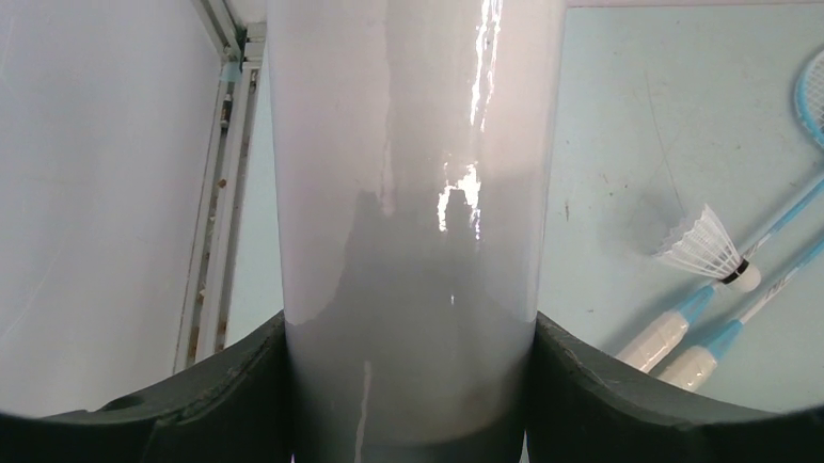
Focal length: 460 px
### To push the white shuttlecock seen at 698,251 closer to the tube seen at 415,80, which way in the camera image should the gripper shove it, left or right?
left

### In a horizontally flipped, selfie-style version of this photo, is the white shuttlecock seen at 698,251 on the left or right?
left

